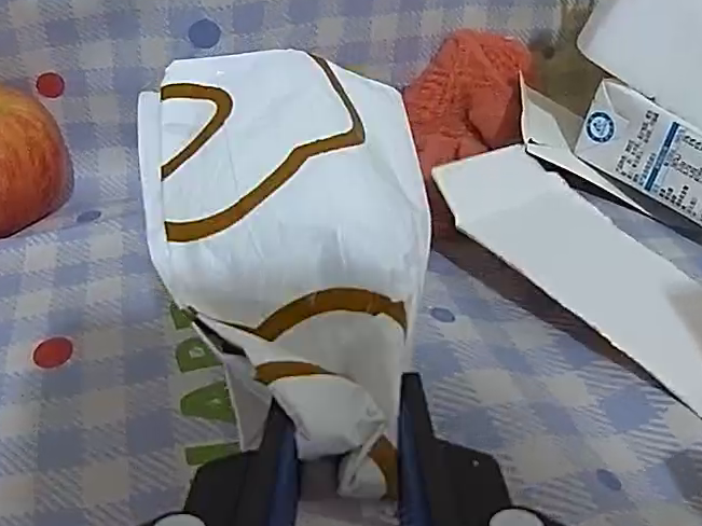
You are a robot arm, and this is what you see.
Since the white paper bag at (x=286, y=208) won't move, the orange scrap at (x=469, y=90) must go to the left in the image to meet it.
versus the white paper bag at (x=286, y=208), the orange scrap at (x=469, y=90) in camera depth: farther
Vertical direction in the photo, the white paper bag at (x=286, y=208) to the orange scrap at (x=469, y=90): up.
